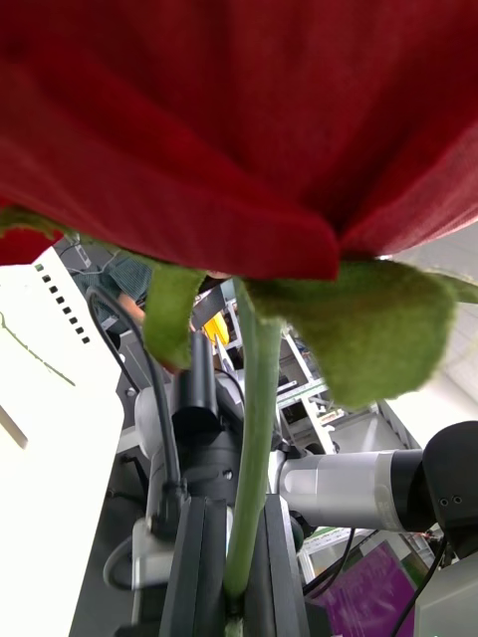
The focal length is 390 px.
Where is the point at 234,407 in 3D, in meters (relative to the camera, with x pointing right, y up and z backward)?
(-0.002, -0.070, -0.306)

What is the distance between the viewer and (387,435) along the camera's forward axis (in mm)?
3760

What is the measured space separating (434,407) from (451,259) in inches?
58.03

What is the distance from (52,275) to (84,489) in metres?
0.421

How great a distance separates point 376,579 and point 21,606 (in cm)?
136.7

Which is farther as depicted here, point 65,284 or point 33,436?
point 65,284

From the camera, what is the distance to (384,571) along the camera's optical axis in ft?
4.706

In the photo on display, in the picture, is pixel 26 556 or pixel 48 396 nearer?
pixel 26 556

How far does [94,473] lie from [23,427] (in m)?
0.213

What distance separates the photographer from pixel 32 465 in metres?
0.626

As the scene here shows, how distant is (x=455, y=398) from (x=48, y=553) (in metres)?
4.029

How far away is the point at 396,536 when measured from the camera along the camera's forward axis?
1.474 meters

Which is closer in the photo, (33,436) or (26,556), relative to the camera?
(26,556)

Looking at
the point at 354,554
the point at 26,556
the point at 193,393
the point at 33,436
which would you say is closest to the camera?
the point at 193,393

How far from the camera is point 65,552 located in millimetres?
615

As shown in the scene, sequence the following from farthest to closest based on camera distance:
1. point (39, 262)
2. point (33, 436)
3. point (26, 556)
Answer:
point (39, 262) → point (33, 436) → point (26, 556)

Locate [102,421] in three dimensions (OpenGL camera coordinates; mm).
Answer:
(-309, -237, -896)

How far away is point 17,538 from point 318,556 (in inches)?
103.86

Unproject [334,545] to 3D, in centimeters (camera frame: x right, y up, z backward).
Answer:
(65.8, -153.9, -261.9)

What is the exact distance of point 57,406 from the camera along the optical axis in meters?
0.753

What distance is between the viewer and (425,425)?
11.777 feet

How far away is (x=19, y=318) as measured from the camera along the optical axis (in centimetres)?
74.3

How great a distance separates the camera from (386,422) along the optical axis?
388.7cm
